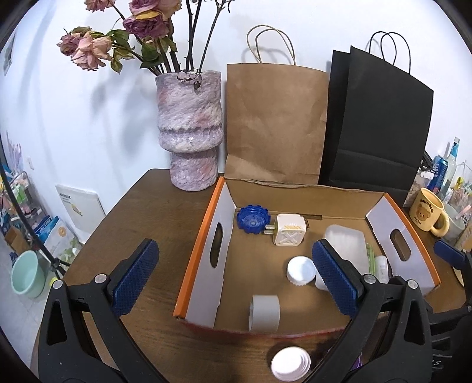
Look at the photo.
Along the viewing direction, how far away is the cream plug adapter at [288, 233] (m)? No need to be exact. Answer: 0.24 meters.
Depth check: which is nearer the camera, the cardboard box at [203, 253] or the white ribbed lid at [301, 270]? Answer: The cardboard box.
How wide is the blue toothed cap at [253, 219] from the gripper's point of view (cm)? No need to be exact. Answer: 5 centimeters.
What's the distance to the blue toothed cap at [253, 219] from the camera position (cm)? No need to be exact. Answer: 28 centimeters.
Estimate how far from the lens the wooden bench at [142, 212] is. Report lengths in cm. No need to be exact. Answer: 31 centimeters.
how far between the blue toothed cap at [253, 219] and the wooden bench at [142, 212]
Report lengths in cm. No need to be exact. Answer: 21 centimeters.
